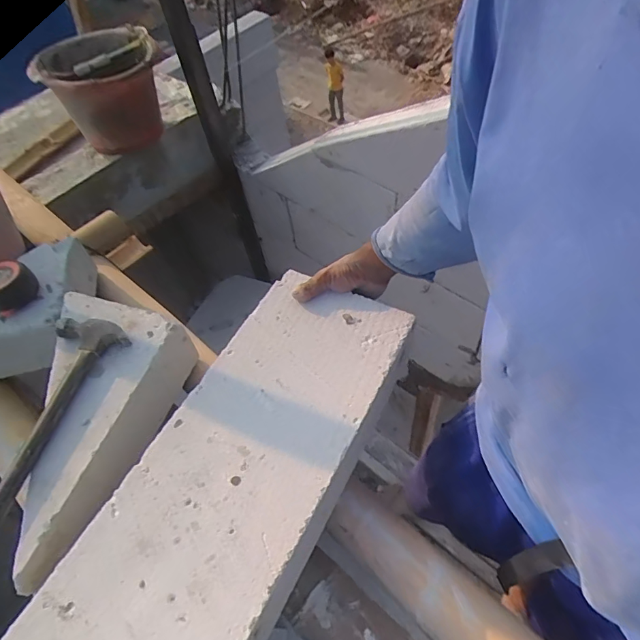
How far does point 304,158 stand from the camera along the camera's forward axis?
1.051 metres

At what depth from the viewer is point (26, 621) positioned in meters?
0.423

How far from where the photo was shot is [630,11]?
14.5cm

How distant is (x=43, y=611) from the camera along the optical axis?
42.8 centimetres

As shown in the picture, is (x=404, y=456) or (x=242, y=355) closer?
(x=242, y=355)

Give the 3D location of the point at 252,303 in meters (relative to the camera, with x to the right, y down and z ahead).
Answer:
(-0.226, -0.056, 1.541)

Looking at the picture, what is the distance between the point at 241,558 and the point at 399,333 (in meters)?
0.303

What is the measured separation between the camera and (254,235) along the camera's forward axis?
5.287 feet

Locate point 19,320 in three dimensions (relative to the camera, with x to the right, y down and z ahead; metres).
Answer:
(-0.415, 0.000, 0.638)

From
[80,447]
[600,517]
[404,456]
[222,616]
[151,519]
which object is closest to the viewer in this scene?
[600,517]

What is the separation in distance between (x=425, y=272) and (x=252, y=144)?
3.204 ft

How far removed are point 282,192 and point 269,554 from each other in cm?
92.9

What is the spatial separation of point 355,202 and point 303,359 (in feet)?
1.754

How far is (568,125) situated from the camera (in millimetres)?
178

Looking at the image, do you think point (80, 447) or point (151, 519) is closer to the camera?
point (151, 519)

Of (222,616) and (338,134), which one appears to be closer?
(222,616)

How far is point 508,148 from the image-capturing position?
0.212 metres

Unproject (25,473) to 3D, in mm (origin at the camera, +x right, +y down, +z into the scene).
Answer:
(-322, 168, 505)

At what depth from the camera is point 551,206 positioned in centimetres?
19.0

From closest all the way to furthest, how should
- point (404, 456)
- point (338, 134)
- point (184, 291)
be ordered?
point (338, 134)
point (404, 456)
point (184, 291)

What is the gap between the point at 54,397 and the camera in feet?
1.788

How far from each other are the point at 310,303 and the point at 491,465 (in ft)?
0.946

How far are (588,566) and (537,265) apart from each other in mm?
206
